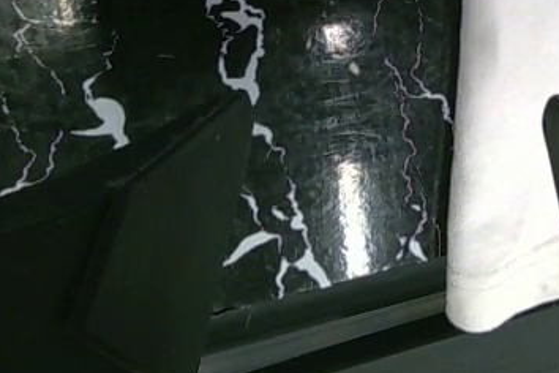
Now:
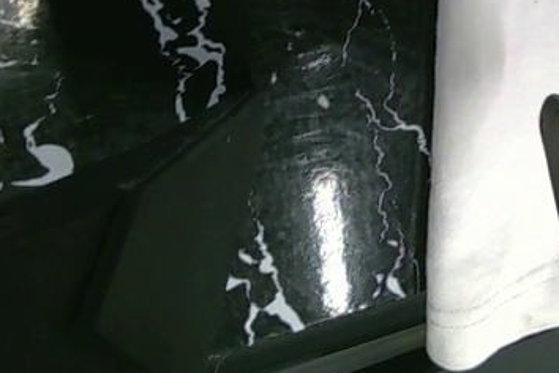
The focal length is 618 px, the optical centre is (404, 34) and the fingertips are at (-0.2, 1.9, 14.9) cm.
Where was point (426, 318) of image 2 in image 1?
[446, 280]
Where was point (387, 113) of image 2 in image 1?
[414, 81]
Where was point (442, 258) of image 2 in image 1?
[463, 222]
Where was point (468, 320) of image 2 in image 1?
[486, 283]
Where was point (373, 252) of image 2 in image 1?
[397, 215]
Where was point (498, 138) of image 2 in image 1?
[518, 109]
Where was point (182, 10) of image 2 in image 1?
out of view
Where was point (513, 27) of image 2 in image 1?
[535, 3]
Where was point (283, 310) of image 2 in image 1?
[311, 266]
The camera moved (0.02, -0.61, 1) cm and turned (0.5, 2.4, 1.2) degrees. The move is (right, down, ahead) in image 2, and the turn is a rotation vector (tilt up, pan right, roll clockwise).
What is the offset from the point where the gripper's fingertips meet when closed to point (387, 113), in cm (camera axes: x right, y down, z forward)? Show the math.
Same point in image 1: (414, 81)
Lens distortion: small
Corrected for the turn = (414, 81) rotated by (-0.5, -2.4, -1.2) degrees = (389, 86)
Disparity in y = 86 − 113 = -27 px
Pixels from centre = 86 − 34 = 52 px
Depth = (focal length × move down − pixels from centre × move ahead) ÷ disparity = (618 × (-0.61) − 52 × 1) ÷ (-27) = (-376.98 − 52) ÷ (-27) = -428.98 ÷ (-27) = 15.9 cm
Right of the camera = (x − centre x) × depth ÷ focal length = (387 − 404) × 15.9 ÷ 618 = -0.4 cm
Down from the camera = (y − centre y) × depth ÷ focal length = (113 − 34) × 15.9 ÷ 618 = 2.0 cm
Offset = (right, down, depth) − fingertips = (-0.4, 2.0, 15.9) − (-0.2, 1.9, 14.9) = (-0.2, 0.1, 1.0) cm
Between the fingers? maybe
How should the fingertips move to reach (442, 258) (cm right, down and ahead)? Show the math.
Same point in image 1: (463, 222)
Lens distortion: small
Corrected for the turn = (463, 222) rotated by (-0.5, -2.4, -1.2) degrees = (441, 226)
Disparity in y = 226 − 258 = -32 px
Pixels from centre = 226 − 34 = 192 px
Depth = (focal length × move down − pixels from centre × move ahead) ÷ disparity = (618 × (-0.61) − 192 × 1) ÷ (-32) = (-376.98 − 192) ÷ (-32) = -568.98 ÷ (-32) = 17.8 cm
Right of the camera = (x − centre x) × depth ÷ focal length = (442 − 404) × 17.8 ÷ 618 = 1.1 cm
Down from the camera = (y − centre y) × depth ÷ focal length = (258 − 34) × 17.8 ÷ 618 = 6.5 cm
Offset = (right, down, depth) − fingertips = (1.1, 6.5, 17.8) − (-0.2, 1.9, 14.9) = (1.3, 4.6, 2.9) cm
Between the fingers? no
